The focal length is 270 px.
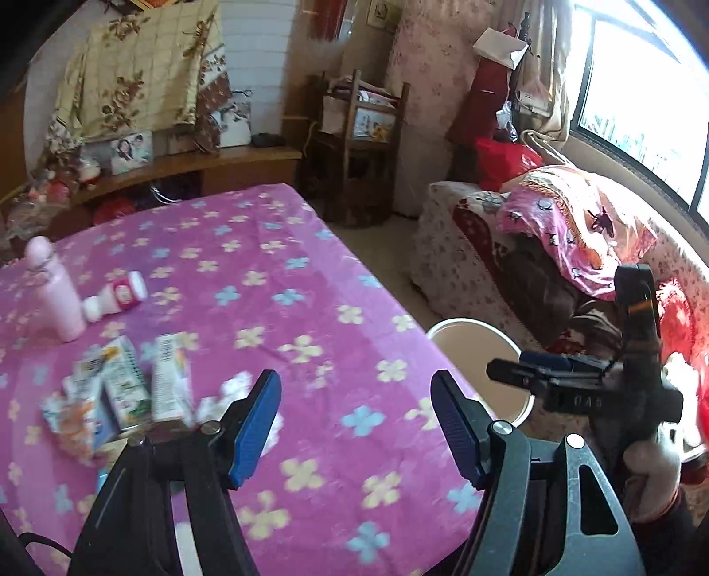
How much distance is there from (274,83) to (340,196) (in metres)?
0.85

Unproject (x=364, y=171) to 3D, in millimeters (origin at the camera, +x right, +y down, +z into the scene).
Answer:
(59, -784, 1467)

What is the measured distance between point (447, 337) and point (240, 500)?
0.49 metres

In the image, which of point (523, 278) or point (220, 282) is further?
point (523, 278)

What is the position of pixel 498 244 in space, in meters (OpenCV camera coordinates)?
(0.437, -0.183, 0.729)

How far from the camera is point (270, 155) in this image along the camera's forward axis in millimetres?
1221

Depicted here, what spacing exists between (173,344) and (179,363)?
0.02 m

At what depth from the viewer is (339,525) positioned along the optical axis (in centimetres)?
18.7

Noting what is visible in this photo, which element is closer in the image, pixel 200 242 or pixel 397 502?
pixel 397 502

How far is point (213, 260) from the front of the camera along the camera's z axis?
1.413ft

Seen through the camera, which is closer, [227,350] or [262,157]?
[227,350]

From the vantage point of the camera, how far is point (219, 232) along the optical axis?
0.50 metres

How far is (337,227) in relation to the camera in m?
1.50

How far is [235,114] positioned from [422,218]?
4.033 ft

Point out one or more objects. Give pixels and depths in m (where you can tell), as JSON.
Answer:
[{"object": "crumpled wrapper", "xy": [70, 416]}, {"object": "covered sofa", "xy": [553, 248], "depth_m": 0.577}, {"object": "pink flowered table", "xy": [309, 284], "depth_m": 0.425}, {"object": "small white-and-red bottle", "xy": [117, 295]}, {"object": "pink bottle", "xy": [52, 293]}, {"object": "wooden shelf", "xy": [255, 155], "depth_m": 1.187}]

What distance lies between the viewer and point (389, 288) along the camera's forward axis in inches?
46.07

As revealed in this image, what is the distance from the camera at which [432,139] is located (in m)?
1.40

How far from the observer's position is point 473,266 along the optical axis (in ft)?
2.73
